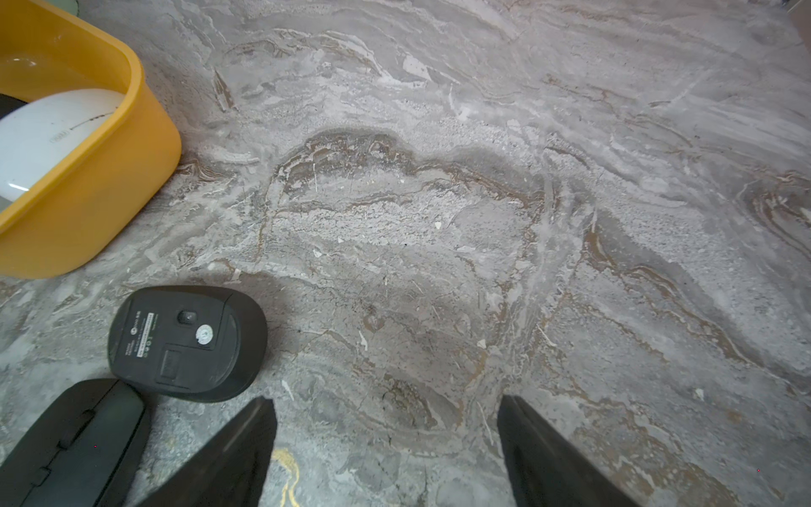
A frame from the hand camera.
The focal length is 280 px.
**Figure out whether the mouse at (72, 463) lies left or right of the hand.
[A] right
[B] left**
B

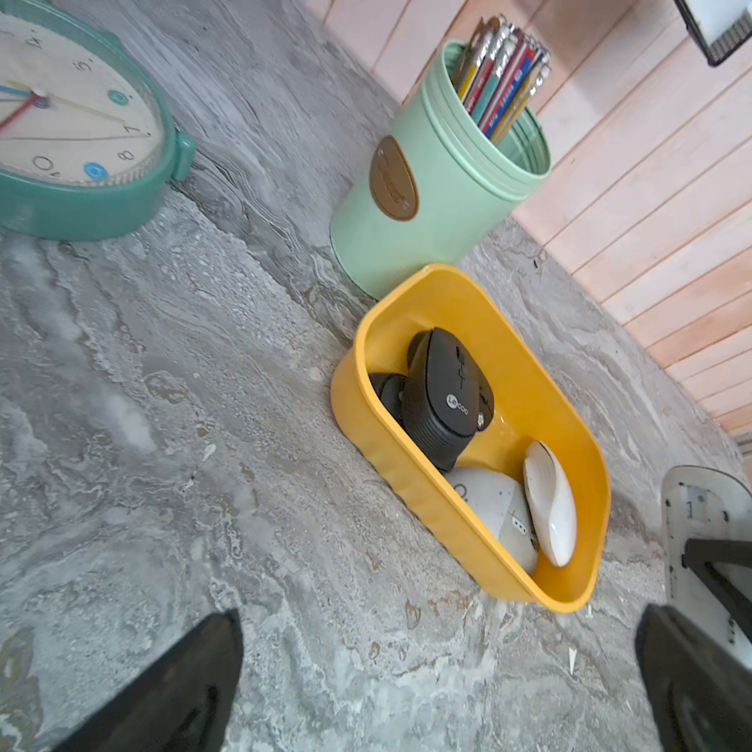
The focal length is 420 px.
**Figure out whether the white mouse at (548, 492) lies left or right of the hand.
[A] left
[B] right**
B

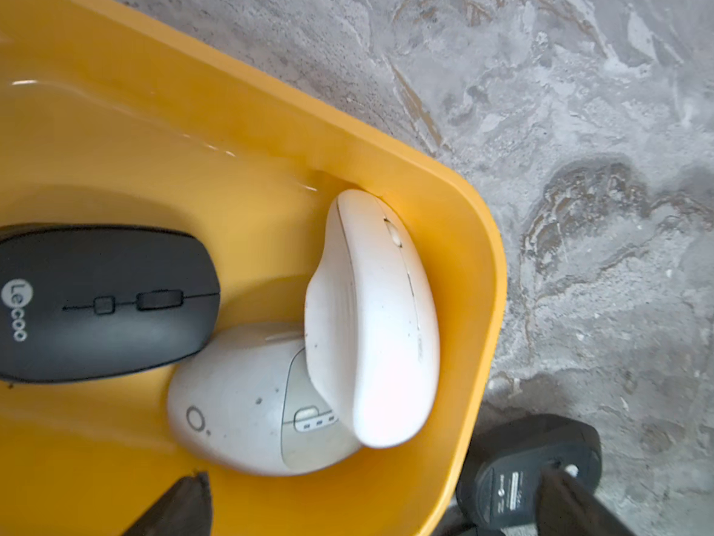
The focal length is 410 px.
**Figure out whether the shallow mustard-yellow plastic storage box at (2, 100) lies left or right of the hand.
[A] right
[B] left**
B

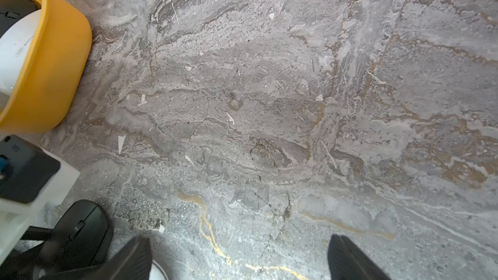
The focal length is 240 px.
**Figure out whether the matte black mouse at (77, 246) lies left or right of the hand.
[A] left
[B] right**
A

